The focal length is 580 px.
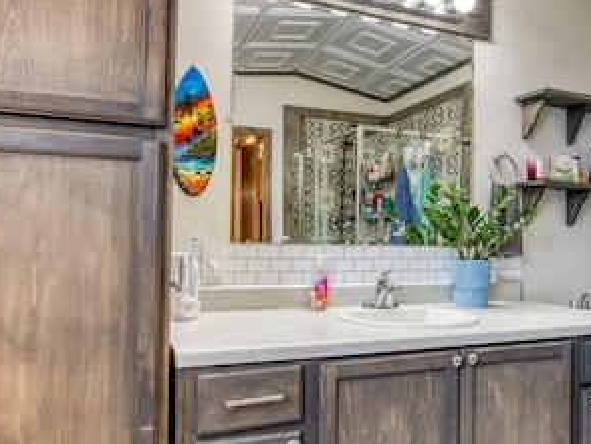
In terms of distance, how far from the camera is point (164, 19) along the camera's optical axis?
1.39m

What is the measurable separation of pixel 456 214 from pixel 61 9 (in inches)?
66.7

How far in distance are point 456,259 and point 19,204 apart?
5.77 feet

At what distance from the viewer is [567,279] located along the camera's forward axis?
275cm

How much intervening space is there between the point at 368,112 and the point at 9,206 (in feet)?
4.81

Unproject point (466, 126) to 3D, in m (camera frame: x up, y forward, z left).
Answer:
(0.42, 2.54, -0.77)

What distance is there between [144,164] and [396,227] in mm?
1320

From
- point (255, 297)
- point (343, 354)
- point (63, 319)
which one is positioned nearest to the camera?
point (63, 319)

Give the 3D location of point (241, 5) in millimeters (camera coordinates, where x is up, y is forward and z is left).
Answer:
(802, 2180, 195)

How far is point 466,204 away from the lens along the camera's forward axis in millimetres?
2502

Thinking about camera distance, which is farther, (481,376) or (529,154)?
(529,154)

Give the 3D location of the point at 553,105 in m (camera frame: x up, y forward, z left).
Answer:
(0.56, 2.75, -1.25)

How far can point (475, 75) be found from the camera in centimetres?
257

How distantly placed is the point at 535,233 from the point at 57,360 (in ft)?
7.15

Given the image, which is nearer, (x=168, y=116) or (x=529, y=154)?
(x=168, y=116)

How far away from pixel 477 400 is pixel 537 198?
1.29 metres

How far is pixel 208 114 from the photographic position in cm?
212

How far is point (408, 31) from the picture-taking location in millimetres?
2451

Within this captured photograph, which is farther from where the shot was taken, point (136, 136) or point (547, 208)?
point (547, 208)

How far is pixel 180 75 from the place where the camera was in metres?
2.09

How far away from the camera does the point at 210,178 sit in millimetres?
2133

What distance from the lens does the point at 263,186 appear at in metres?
2.19

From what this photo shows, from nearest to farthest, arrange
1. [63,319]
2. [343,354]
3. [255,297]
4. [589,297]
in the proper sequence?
1. [63,319]
2. [343,354]
3. [255,297]
4. [589,297]
